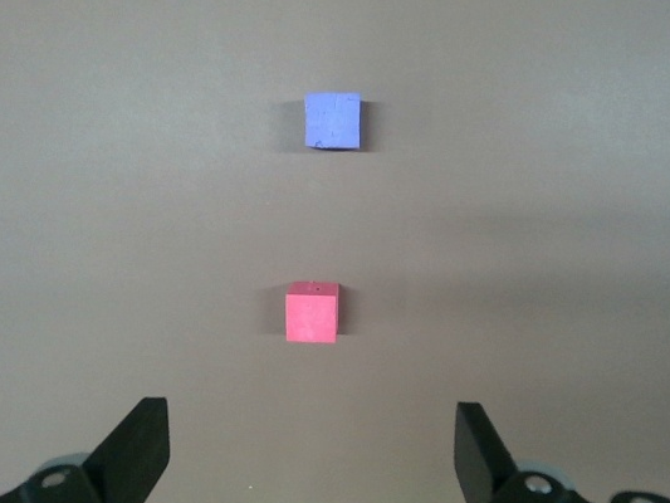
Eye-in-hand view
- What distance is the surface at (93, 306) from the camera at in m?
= 0.653
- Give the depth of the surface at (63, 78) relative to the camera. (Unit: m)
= 0.599
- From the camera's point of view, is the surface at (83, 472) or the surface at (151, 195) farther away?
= surface at (151, 195)
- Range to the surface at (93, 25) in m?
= 0.586
